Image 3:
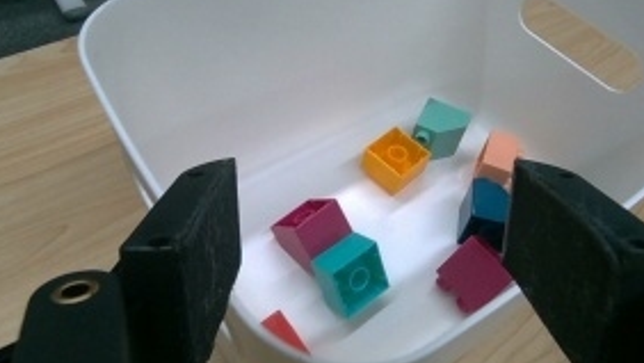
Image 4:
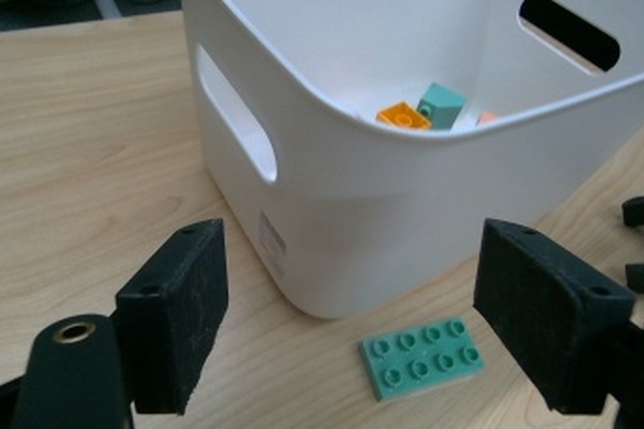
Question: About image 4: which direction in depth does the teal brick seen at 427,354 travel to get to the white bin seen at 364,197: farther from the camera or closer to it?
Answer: Closer.

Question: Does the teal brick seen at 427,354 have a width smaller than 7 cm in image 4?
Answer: Yes.

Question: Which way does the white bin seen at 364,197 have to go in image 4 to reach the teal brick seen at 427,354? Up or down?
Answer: Down.

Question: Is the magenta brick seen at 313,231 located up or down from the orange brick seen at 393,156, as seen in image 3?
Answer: Down.

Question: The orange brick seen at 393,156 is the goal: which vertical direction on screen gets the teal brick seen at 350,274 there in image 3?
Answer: Up.

